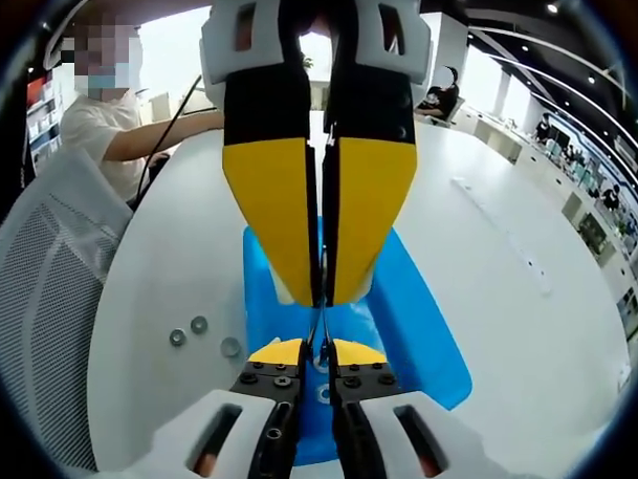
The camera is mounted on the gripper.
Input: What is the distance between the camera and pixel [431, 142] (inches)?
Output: 21.5
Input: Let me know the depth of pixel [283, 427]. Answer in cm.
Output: 4.3
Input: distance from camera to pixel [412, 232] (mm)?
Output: 256
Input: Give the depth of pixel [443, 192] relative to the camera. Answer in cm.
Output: 33.7
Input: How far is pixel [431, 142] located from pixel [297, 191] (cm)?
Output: 65.8
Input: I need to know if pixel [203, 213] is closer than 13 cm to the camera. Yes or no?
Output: no
